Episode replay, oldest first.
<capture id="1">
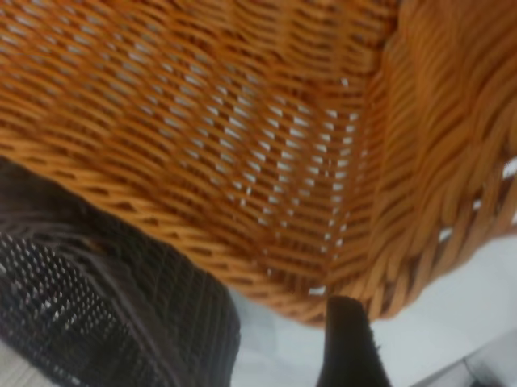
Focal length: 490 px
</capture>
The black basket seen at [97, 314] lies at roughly 43.8 centimetres from the camera.
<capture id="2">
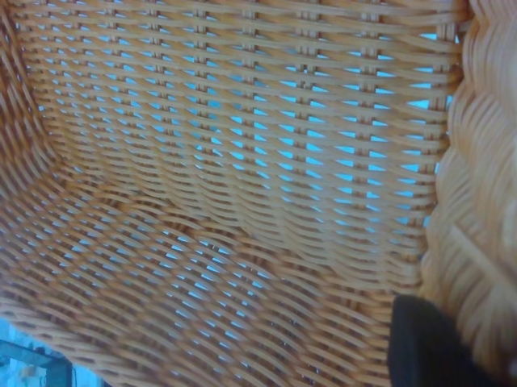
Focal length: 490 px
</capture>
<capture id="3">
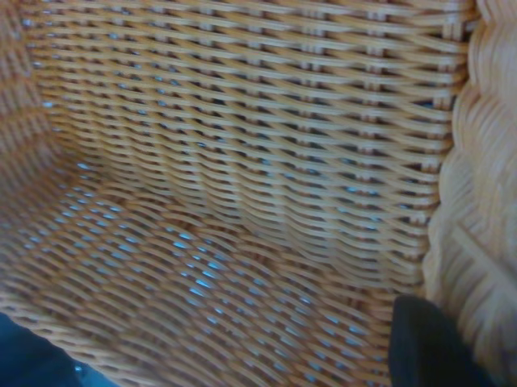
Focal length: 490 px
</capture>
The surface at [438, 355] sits 9.0 centimetres from the camera.
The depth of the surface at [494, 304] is 10.1 centimetres.
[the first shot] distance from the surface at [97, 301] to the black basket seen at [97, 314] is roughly 1.2 centimetres
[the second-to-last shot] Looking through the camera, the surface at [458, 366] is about 8.6 centimetres away.
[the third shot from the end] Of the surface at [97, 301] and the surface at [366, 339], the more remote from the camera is the surface at [97, 301].
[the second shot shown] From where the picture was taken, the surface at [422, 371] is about 8.4 centimetres away.
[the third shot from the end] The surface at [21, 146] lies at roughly 16.7 centimetres from the camera.
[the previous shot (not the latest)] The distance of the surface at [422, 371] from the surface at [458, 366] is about 0.7 centimetres.
